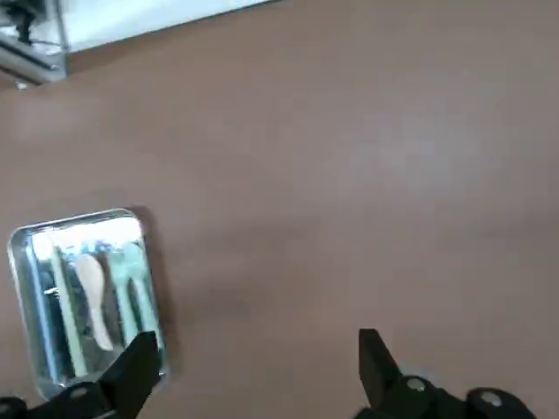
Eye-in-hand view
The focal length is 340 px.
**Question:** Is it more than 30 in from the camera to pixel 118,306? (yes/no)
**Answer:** No.

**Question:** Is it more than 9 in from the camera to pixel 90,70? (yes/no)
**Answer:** Yes.

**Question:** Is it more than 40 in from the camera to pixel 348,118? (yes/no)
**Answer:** No.

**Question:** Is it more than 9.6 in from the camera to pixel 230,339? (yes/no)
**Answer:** Yes.

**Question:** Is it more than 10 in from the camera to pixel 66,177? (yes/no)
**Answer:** Yes.

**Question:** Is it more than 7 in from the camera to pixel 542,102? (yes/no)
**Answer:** Yes.

